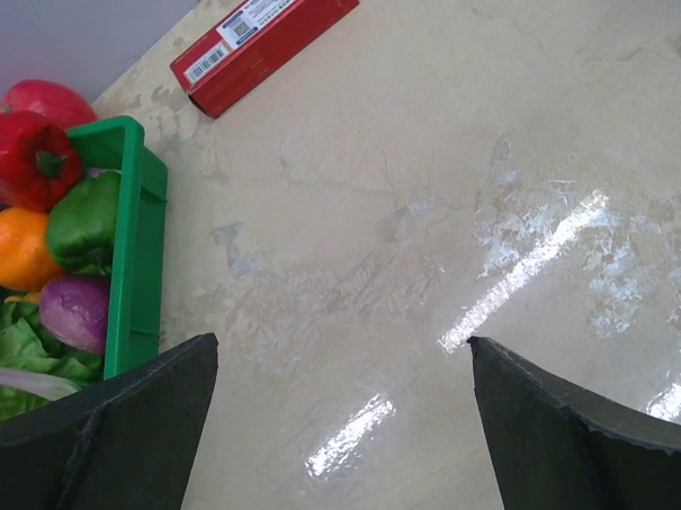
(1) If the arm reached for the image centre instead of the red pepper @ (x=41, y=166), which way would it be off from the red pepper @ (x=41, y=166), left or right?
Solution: Right.
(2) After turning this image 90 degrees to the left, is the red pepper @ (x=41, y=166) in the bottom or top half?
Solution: Bottom.
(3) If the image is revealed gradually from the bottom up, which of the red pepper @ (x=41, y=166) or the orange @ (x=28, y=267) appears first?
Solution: The orange.
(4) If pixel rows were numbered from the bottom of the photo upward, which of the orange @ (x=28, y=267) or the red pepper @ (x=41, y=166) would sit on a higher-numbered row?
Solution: The red pepper.
